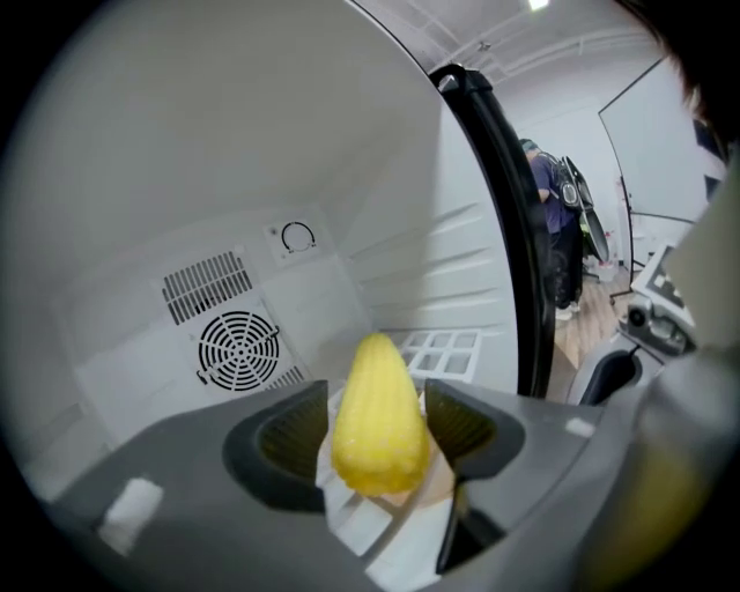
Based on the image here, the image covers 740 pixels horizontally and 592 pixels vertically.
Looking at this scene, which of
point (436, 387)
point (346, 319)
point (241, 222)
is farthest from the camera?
point (346, 319)

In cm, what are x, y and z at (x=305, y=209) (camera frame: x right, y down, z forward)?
(-9.6, -12.0, 22.5)

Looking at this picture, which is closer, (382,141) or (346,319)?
(382,141)

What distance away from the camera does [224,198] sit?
0.130 metres

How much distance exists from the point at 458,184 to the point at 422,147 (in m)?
0.049

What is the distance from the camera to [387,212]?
0.183 meters

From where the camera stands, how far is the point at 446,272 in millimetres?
174

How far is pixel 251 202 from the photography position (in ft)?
0.532

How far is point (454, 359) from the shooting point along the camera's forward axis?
0.163 metres

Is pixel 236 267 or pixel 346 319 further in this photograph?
pixel 346 319

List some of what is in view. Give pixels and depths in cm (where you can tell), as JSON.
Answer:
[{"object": "corn", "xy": [376, 411]}, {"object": "round fan grille", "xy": [237, 348], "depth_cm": 15.2}]

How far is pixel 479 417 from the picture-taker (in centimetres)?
6.2

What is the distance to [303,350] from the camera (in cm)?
20.5

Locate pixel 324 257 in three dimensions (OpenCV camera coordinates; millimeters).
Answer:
(-70, -53, 243)

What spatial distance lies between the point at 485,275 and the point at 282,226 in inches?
9.53

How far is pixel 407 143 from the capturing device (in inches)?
5.33

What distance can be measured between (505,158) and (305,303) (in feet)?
0.888

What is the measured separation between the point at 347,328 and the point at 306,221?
0.550 feet
